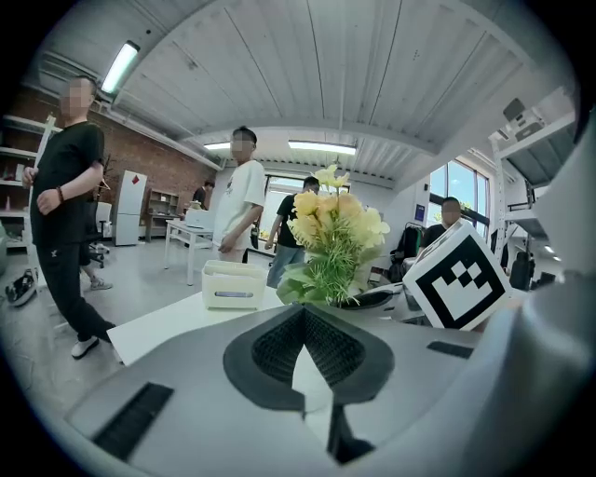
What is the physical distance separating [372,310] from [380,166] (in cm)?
365.8

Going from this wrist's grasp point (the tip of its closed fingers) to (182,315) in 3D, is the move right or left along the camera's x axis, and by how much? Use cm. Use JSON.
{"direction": "left", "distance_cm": 35.0}

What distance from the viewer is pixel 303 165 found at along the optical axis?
371.9 centimetres

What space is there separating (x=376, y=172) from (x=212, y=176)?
5007 mm

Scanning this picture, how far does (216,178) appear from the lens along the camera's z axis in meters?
4.17

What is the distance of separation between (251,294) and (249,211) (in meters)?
0.54

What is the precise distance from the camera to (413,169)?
2253 mm

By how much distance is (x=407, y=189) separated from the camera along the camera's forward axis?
3232 mm

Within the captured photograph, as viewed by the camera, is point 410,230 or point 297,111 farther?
point 410,230

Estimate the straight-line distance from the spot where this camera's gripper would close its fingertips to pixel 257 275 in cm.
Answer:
43.3

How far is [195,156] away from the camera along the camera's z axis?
3.03 metres

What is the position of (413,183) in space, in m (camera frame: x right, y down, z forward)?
(2.526, -1.193, 2.552)

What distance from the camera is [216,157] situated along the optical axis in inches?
148.66

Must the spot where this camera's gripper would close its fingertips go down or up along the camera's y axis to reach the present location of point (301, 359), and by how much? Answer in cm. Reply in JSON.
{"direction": "down", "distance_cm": 25.7}

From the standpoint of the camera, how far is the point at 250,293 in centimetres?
41.5

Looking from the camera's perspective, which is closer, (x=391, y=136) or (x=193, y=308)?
(x=193, y=308)

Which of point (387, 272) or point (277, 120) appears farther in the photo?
point (387, 272)

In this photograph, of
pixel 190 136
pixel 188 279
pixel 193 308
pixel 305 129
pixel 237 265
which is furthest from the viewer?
pixel 190 136

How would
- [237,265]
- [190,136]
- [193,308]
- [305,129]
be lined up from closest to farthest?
[193,308], [237,265], [305,129], [190,136]

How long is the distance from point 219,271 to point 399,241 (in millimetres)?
4034

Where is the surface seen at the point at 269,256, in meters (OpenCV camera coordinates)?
(-0.880, 0.588, 3.929)

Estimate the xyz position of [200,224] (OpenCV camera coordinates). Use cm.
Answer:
(-136.0, -16.4, 168.1)

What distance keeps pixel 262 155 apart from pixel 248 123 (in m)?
1.54

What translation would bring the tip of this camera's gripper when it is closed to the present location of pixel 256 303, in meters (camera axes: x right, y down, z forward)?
(-0.154, 0.171, 0.322)

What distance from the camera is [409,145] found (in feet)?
5.20

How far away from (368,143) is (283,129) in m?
1.55

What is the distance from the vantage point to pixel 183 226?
60.24 inches
